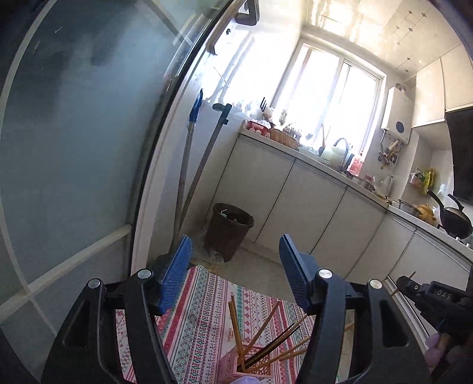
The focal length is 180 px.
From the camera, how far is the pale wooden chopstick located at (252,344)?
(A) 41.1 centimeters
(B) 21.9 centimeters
(B)
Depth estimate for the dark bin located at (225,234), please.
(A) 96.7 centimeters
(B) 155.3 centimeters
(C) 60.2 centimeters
(A)
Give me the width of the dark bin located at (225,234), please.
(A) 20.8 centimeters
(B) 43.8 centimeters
(A)
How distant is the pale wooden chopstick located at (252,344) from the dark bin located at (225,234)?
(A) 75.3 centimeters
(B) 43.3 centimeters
(A)
